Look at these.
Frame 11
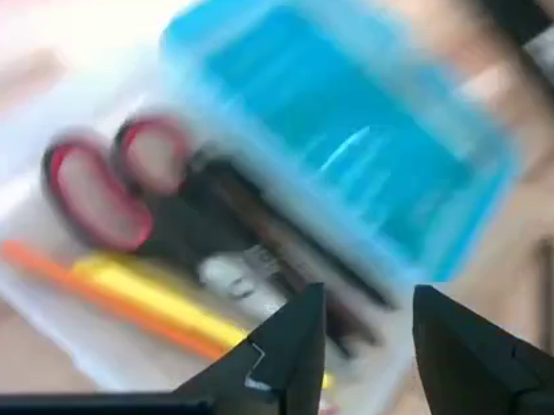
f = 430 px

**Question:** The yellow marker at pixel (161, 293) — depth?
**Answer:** 0.21 metres

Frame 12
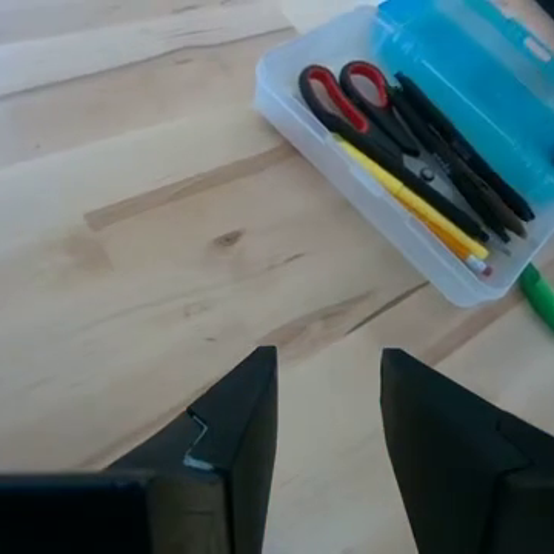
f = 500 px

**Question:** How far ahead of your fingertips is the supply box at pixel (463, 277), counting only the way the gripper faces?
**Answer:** 0.20 metres

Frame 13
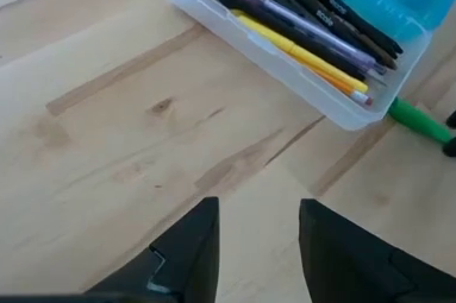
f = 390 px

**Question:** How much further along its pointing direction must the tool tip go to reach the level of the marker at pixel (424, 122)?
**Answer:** 0.23 metres

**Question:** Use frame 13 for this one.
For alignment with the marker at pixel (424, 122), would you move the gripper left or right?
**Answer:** right

